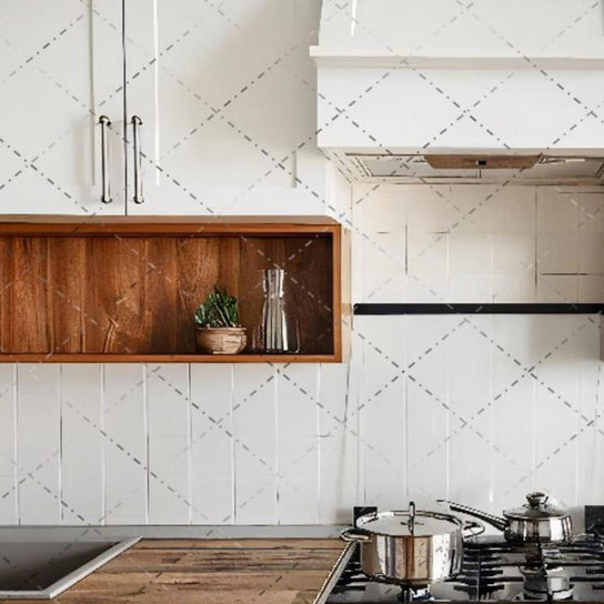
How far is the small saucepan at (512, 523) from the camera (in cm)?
234.2
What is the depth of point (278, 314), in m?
2.451
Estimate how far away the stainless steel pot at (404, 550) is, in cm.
204.9
